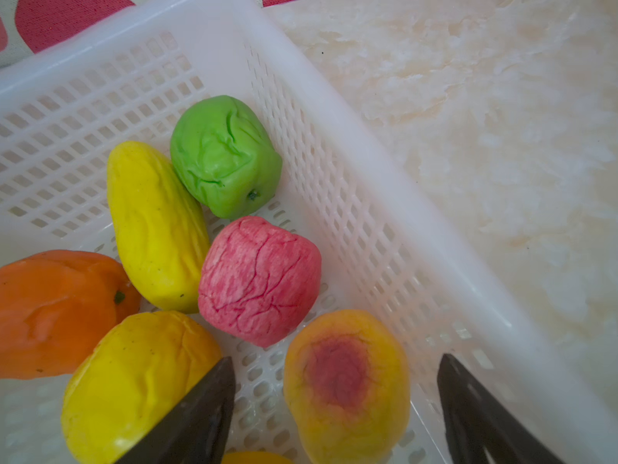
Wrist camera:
**Question:** To put a marker next to the round yellow fruit at pixel (137, 386) on the side farthest from the peach fruit at pixel (347, 381), should it go on the right or left of the round yellow fruit at pixel (137, 386) in the photo?
**Answer:** Left.

**Question:** Looking from the camera, where would a wedge on the orange fruit at pixel (41, 313) stop it from drifting sideways into the peach fruit at pixel (347, 381), right or left?
**Answer:** Right.

**Question:** Which is nearer to bumping into the bottom border of the picture: the pink fruit at pixel (260, 280) or the peach fruit at pixel (347, 381)?
**Answer:** The peach fruit.

**Question:** Calling sorted(objects, key=lambda o: o.y) on pixel coordinates with y pointing down, which is first, the round yellow fruit at pixel (137, 386) or the green fruit at pixel (224, 154)?
**Answer:** The green fruit.

**Question:** If this photo were rotated 90 degrees counterclockwise, would the pink fruit at pixel (260, 280) be above or below the long yellow fruit at pixel (154, 224)?
**Answer:** Above.

